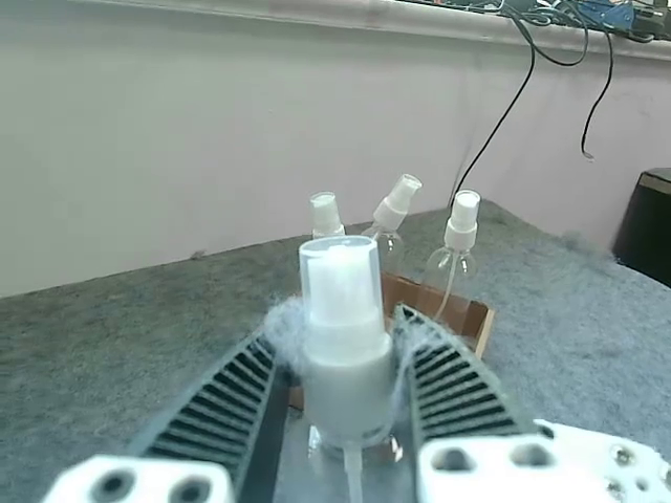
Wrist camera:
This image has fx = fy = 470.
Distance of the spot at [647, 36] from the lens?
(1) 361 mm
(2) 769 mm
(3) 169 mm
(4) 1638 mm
2
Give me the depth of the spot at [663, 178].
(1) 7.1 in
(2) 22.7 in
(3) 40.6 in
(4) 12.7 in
3
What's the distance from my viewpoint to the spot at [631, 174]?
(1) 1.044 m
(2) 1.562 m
1
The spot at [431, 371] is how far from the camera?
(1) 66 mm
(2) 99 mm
2
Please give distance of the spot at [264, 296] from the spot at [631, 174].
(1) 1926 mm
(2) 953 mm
2
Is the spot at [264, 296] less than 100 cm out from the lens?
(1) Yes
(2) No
1
